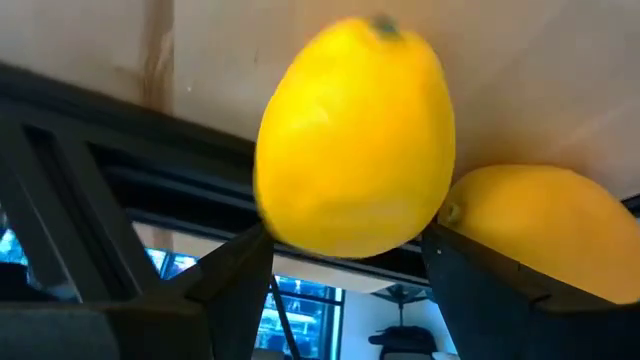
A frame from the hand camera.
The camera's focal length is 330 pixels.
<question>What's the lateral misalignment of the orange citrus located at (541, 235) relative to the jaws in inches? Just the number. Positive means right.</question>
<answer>2.3</answer>
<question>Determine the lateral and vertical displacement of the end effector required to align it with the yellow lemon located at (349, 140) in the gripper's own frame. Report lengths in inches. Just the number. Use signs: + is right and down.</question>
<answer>-0.1, -1.5</answer>
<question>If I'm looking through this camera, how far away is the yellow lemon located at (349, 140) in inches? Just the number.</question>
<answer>2.9</answer>
